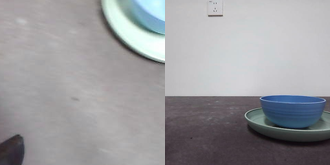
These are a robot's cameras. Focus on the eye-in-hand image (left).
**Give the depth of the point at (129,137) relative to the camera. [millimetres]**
357 millimetres

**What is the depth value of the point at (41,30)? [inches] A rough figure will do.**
16 inches

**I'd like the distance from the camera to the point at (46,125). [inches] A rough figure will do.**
14 inches

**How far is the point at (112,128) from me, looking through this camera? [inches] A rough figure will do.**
14 inches

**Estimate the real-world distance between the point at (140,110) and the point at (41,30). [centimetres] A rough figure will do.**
17 centimetres

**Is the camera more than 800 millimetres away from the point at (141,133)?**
nope

